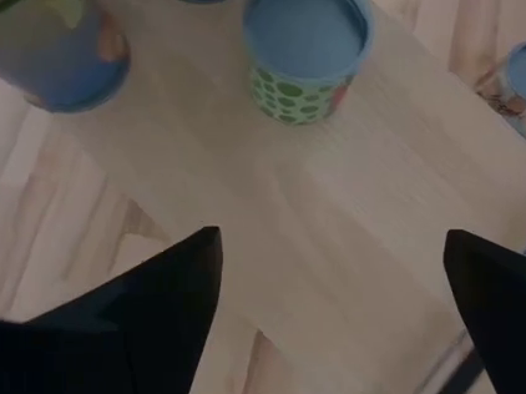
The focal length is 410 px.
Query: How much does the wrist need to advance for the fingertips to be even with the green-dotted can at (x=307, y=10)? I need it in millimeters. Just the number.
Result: 120
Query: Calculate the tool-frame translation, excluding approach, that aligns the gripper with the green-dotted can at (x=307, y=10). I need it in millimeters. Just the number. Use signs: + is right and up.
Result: -10, 67
